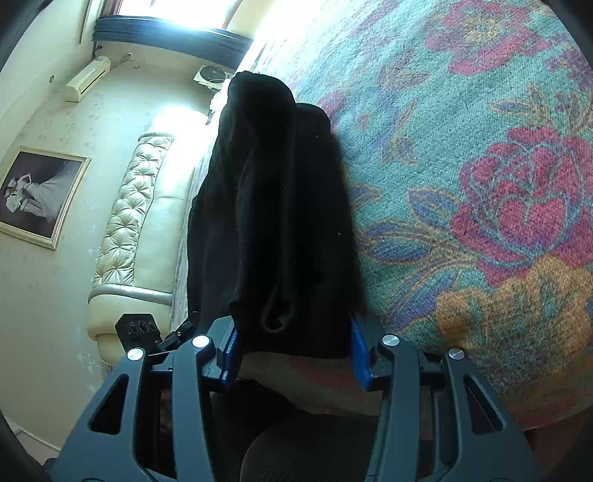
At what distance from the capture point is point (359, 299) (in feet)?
0.369

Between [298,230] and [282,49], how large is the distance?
1.506 feet

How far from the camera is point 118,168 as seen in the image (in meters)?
1.438

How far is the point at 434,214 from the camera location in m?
0.084

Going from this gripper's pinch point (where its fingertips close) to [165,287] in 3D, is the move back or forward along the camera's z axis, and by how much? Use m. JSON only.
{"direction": "forward", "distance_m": 1.008}

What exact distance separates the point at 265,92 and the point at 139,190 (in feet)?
5.257

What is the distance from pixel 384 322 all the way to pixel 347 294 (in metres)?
0.023

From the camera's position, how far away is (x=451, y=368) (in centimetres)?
5.6

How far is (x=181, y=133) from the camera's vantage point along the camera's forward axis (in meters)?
1.518

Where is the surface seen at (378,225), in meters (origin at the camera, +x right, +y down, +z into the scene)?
(0.041, -0.007, 0.110)

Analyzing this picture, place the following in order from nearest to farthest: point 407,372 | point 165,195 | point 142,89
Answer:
point 407,372, point 165,195, point 142,89

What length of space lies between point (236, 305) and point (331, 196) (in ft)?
0.254

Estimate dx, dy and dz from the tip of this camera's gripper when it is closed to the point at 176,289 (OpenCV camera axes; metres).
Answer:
(-0.649, 0.226, 0.946)

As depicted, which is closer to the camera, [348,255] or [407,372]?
[407,372]

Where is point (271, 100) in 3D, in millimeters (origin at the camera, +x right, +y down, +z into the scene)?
(-16, -87, 124)

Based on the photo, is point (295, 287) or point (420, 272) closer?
point (420, 272)

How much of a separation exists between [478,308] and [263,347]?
0.099 meters

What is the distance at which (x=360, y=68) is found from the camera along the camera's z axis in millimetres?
137

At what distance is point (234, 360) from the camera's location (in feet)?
0.272

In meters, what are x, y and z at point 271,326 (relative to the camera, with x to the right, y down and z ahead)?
(-0.012, 0.042, 0.104)

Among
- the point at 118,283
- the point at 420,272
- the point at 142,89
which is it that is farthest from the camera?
the point at 142,89

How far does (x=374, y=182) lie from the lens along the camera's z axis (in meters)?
0.117

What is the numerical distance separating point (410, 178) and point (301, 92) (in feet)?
0.622

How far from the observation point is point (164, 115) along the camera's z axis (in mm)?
1547

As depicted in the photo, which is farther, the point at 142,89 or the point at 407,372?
the point at 142,89

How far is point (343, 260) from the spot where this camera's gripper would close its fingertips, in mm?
37

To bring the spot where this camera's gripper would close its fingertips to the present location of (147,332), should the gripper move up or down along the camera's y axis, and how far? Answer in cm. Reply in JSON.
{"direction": "down", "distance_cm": 10.6}
